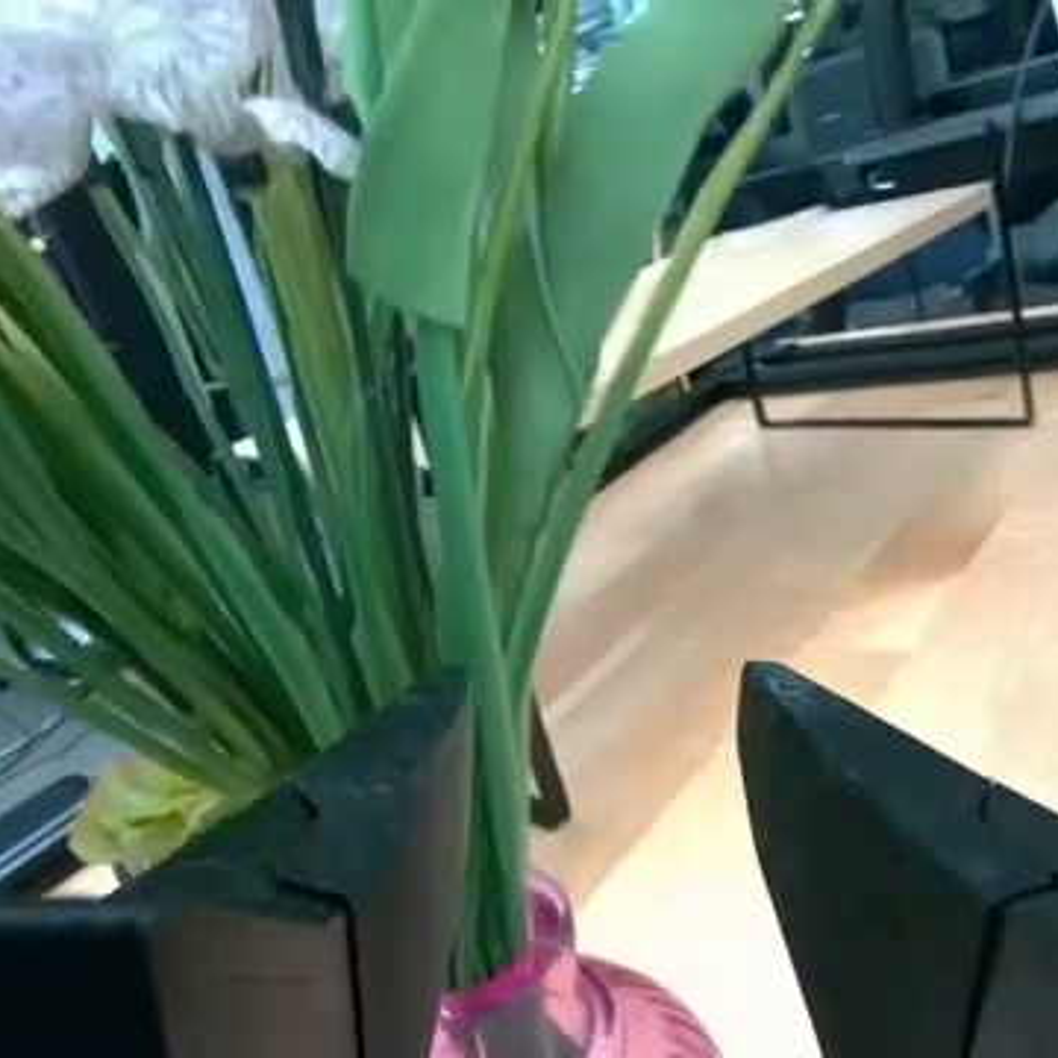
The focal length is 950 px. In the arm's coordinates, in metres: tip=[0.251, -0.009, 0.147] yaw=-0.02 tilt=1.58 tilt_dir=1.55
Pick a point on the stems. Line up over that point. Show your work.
Stems: at (310, 559)
Where the gripper would land: below the picture
Error right in the picture ≈ -0.035 m
Error up in the picture ≈ 0.022 m
Picture right, in the arm's axes = (cos(yaw), sin(yaw)) = (cos(-0.02), sin(-0.02)) = (1.000, -0.020)
Picture up, in the arm's axes = (-sin(yaw), cos(yaw)) = (0.020, 1.000)
Move = error right · picture right + error up · picture up = -0.035 · (1.000, -0.020) + 0.022 · (0.020, 1.000) = (-0.035, 0.023) m
Goal = tip + move = (0.251, -0.009) + (-0.035, 0.023) = (0.216, 0.014) m
Distance to move = √((-0.035)² + 0.023²) = 0.042 m
Lined up before the move (within 0.02 m)? 0.042 ≥ 0.02, so no
